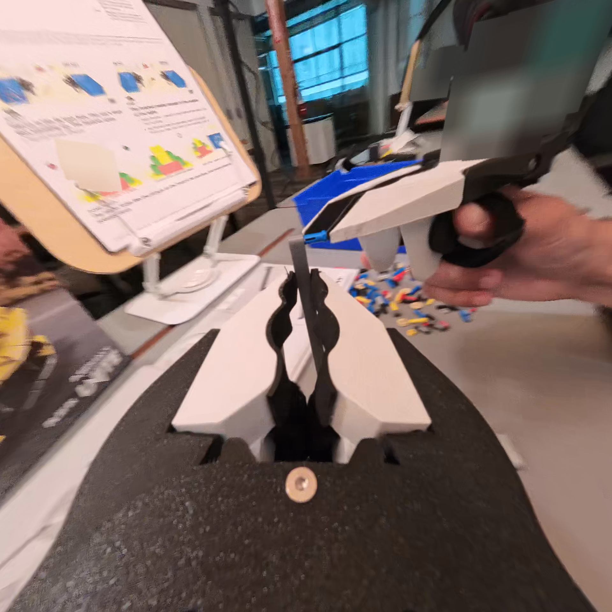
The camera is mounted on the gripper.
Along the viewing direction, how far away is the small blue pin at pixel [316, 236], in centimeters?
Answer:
around 13.1 centimeters
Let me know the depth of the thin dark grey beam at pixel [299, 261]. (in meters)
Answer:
around 0.134 meters
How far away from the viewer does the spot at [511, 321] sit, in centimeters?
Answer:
around 28.2 centimeters
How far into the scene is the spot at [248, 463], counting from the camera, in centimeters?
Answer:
around 5.4 centimeters
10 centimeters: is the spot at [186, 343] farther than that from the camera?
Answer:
yes
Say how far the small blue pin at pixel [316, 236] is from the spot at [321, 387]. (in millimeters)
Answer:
around 80 millimeters
